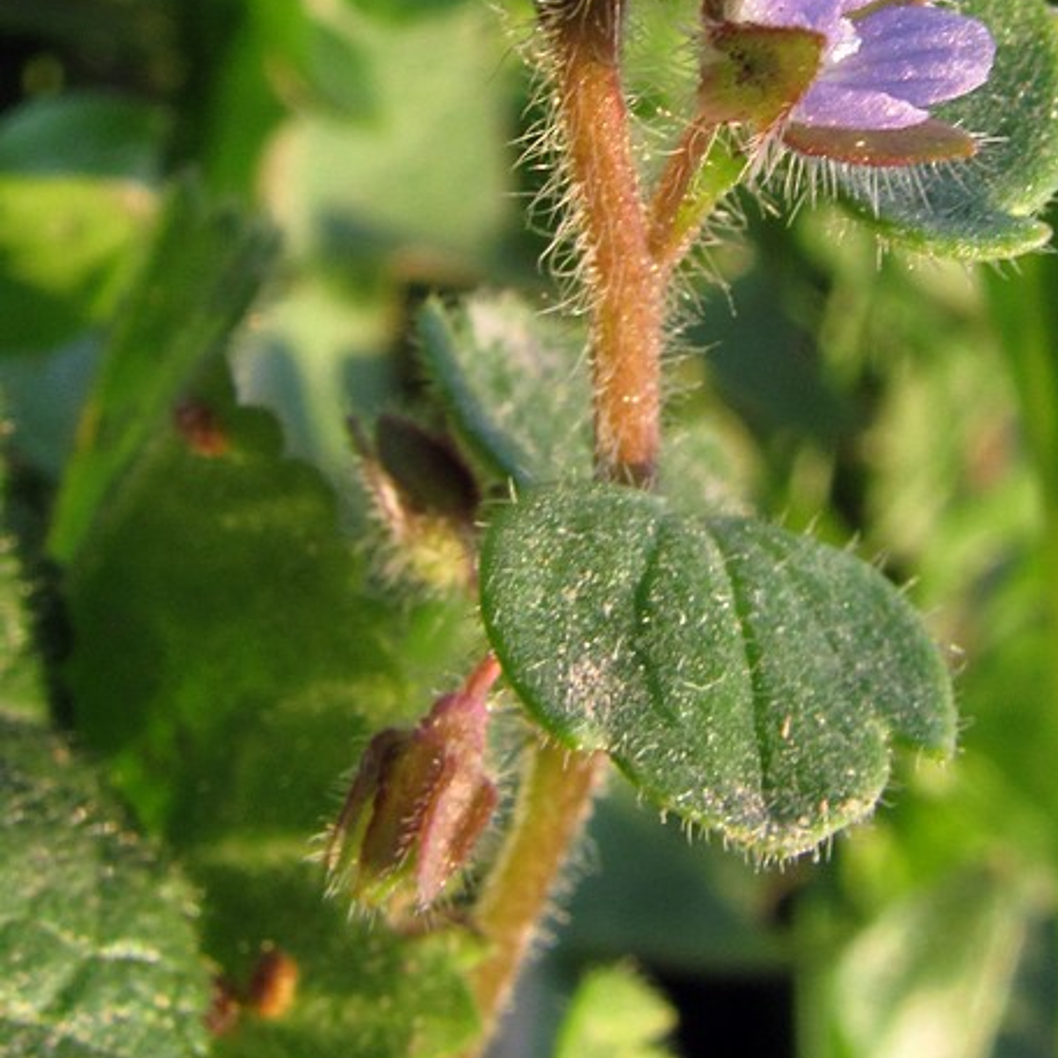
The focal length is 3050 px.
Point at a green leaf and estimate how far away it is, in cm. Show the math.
Position in the image: (713, 657)
Endpoints: (486, 551), (940, 755)
Apparent size = √((940 − 486)² + (755 − 551)²) = 498 px
Real size ≈ 1.1 cm
Depth = focal length × real size ÷ apparent size = 3050 × 1.1 ÷ 498 = 6.7 cm
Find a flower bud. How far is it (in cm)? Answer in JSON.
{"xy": [418, 801], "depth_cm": 7.5}
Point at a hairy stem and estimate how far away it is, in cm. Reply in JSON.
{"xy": [609, 203], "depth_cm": 7.4}
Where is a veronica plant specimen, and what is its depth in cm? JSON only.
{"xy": [785, 33], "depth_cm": 7.1}
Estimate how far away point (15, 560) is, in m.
0.087
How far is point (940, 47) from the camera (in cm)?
7.3
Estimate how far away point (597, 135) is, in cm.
7.3
